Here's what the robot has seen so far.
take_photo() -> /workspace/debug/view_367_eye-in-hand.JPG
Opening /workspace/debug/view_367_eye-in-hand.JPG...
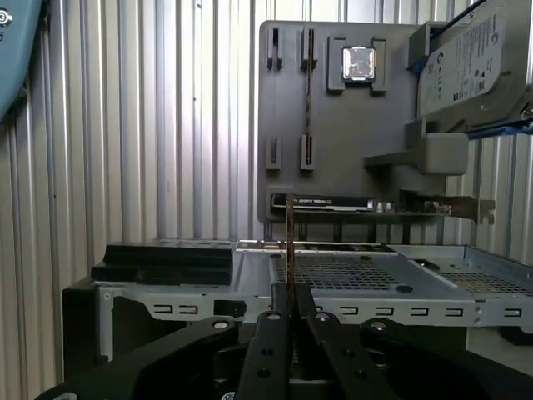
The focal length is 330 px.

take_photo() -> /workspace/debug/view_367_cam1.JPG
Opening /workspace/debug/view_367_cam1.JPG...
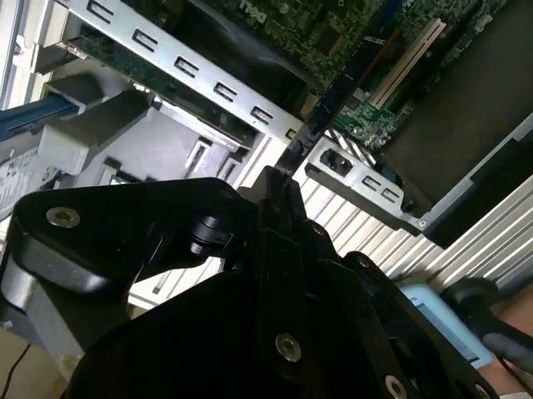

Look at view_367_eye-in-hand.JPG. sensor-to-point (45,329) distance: 14.5 in
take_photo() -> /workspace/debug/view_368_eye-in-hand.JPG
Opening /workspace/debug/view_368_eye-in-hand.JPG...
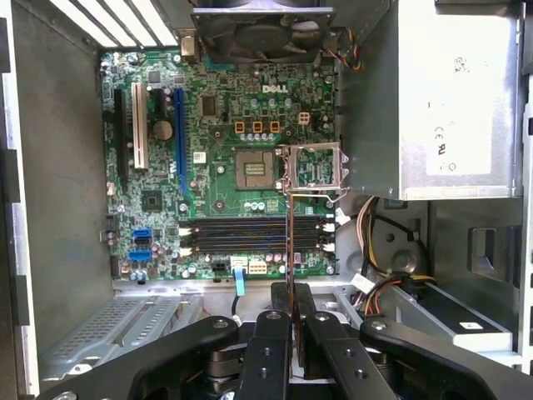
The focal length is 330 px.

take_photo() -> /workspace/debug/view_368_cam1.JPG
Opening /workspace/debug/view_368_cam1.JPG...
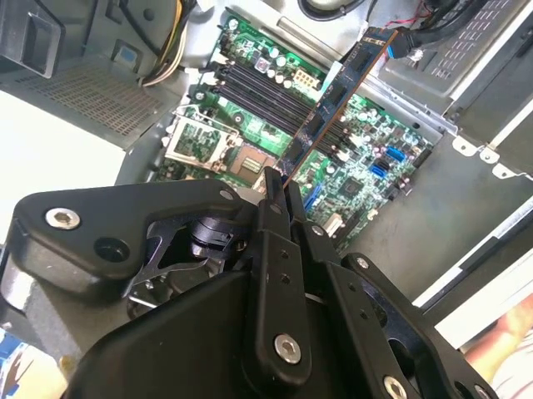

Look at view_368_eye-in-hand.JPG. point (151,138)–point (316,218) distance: 7.6 in
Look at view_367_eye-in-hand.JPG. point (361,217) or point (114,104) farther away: Point (114,104)
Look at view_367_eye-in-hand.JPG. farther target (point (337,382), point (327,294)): Point (327,294)
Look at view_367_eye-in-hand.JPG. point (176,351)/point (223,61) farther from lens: Point (223,61)
